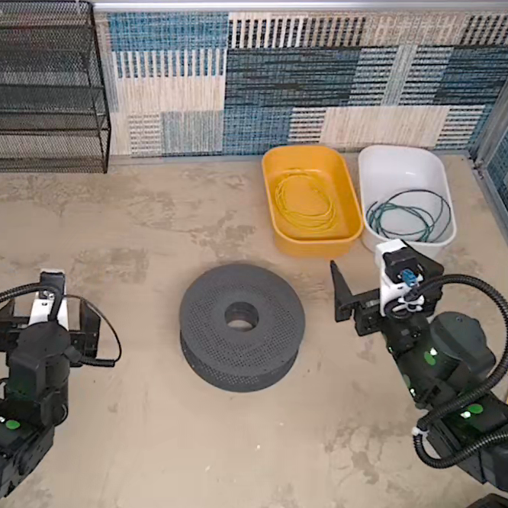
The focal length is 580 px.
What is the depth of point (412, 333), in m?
0.686
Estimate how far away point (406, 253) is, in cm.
78.2
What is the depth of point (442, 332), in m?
0.605
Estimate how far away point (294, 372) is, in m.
0.934
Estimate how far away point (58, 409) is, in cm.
67.0
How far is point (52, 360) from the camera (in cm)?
63.0
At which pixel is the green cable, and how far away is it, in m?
(409, 215), 1.136 m
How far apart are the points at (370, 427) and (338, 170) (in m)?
0.502
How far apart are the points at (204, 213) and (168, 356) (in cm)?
31.9
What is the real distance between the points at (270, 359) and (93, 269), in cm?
37.1
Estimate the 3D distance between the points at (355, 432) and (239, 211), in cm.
46.2
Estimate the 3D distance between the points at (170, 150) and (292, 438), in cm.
65.4
